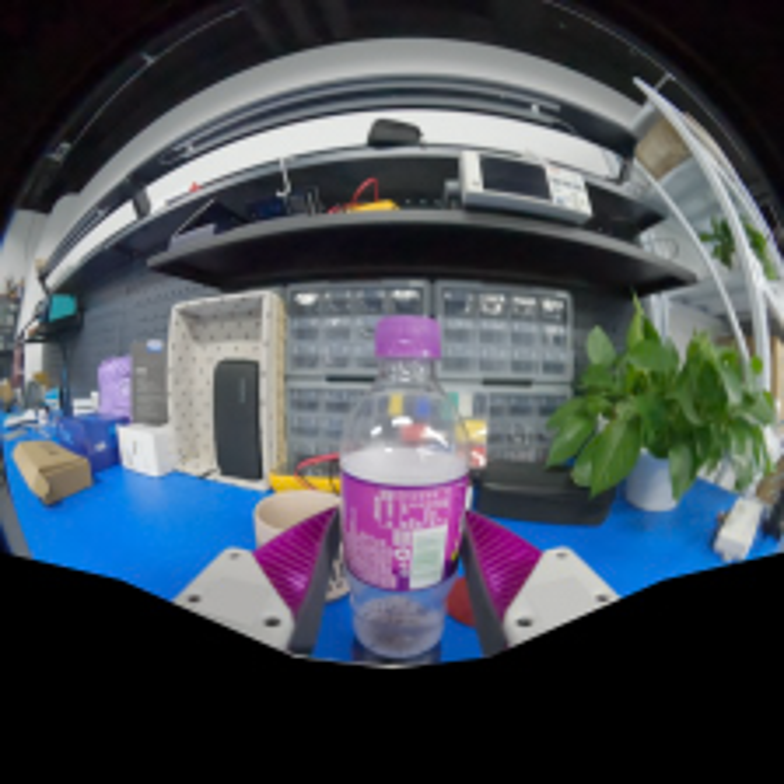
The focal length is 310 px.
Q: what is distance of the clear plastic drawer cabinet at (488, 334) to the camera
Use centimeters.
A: 53.0
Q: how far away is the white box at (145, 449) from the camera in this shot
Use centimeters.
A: 45.1
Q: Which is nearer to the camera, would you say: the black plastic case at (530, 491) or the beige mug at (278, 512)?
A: beige mug
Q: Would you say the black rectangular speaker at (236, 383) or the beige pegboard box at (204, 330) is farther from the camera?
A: beige pegboard box
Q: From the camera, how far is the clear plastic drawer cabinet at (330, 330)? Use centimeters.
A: 55.4
